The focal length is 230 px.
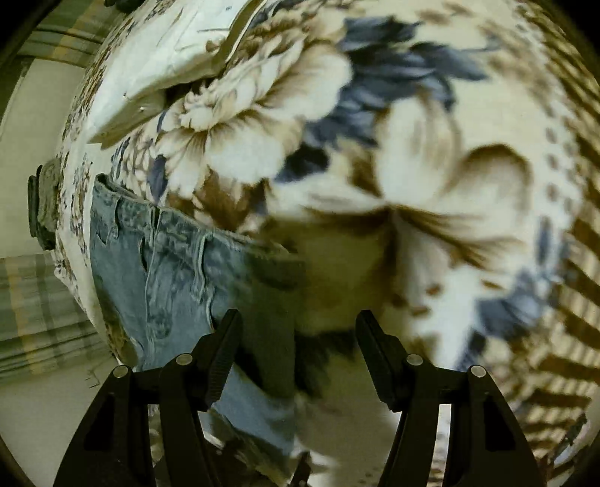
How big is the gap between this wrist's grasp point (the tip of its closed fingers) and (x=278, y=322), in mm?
16

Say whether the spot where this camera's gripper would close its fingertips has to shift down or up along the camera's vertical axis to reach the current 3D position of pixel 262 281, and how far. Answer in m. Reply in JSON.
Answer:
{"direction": "up", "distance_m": 0.020}

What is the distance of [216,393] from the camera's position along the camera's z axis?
6.9 centimetres

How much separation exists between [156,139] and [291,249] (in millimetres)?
196

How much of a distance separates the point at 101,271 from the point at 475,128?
49.1cm

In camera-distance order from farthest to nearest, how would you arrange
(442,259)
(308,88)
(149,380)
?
(308,88) → (442,259) → (149,380)

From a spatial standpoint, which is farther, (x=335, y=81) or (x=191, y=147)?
(x=191, y=147)

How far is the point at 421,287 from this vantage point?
0.10 metres

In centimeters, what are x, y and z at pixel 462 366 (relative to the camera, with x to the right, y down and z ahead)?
(9.4, 6.4, 9.5)

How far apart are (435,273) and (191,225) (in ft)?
0.54

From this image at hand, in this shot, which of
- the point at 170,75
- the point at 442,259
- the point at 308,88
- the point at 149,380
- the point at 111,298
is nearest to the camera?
the point at 149,380

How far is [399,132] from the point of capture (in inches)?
3.93

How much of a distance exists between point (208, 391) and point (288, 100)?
159mm

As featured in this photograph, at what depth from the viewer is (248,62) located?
13.6 cm

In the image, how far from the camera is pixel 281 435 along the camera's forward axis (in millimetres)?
152

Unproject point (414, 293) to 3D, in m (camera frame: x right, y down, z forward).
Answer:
(0.059, 0.020, 0.105)

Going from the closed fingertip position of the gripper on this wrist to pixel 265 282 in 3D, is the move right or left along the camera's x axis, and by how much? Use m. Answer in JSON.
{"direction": "left", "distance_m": 0.021}

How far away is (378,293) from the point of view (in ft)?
0.38

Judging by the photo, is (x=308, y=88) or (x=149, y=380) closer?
(x=149, y=380)

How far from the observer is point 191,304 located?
6.67 inches

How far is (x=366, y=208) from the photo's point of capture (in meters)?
0.11

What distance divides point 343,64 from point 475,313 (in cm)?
16.4

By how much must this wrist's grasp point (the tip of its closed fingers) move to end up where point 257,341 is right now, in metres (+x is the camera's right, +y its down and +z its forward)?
(-0.028, 0.021, 0.013)

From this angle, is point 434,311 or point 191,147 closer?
point 434,311

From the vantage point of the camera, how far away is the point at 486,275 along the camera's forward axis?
8.8cm

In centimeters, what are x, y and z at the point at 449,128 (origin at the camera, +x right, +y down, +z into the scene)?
(7.9, -6.5, 8.8)

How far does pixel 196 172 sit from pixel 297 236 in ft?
0.33
